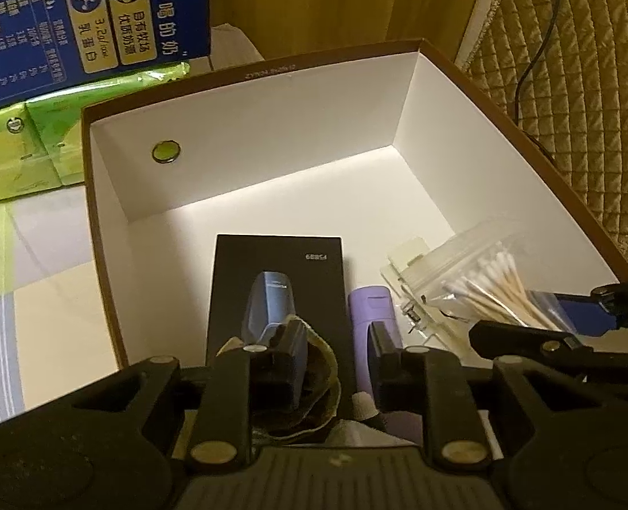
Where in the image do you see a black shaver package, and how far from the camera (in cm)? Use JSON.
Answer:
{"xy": [279, 275], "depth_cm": 25.5}

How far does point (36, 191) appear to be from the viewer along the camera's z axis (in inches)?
12.66

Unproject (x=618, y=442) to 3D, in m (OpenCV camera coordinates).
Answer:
(0.050, 0.033, 0.053)

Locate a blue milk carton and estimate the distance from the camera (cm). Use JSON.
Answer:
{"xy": [61, 16], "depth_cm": 21.1}

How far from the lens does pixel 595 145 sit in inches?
19.91

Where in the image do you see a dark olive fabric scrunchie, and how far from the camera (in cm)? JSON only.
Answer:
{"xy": [316, 388], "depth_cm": 19.3}

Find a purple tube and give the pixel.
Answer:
[374, 314]

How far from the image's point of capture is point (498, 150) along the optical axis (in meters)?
0.261

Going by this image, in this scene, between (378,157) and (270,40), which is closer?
(378,157)

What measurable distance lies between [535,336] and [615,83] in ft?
1.651

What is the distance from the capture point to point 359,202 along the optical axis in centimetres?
34.7

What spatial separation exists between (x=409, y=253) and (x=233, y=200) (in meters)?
0.145

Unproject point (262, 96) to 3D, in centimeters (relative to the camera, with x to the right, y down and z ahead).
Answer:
(-3.6, -10.6, 27.2)

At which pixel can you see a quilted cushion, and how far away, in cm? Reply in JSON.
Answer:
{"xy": [618, 90], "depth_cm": 44.3}

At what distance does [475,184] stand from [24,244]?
365 mm

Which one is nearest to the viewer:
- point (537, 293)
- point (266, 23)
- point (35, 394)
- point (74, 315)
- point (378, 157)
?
point (537, 293)

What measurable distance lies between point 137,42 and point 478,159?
254 mm

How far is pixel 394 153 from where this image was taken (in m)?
0.378

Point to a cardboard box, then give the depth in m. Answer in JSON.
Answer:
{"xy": [256, 90], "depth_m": 0.266}

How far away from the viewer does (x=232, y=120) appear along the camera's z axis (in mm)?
279

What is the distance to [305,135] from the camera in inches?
12.71

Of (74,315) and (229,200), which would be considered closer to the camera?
(74,315)

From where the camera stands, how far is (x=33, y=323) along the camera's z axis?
0.880 ft
